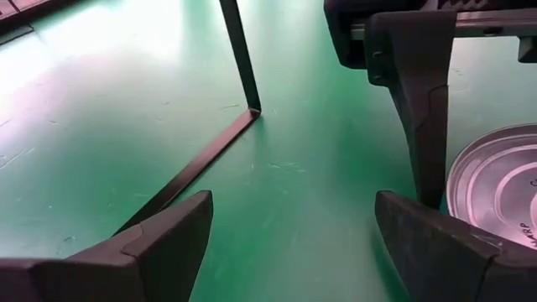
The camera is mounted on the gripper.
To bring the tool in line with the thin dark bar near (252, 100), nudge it left.
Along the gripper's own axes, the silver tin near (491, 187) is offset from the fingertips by 8.1cm to the right, 0.5cm up and 0.3cm forward.
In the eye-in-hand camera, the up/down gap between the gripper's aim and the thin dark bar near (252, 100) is 2.7cm up.
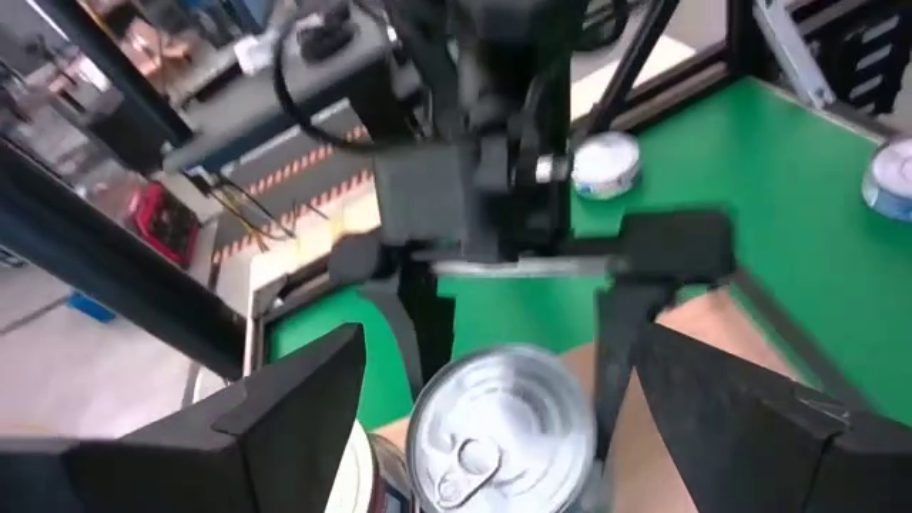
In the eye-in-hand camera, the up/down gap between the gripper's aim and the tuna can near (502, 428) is 8.0cm down.
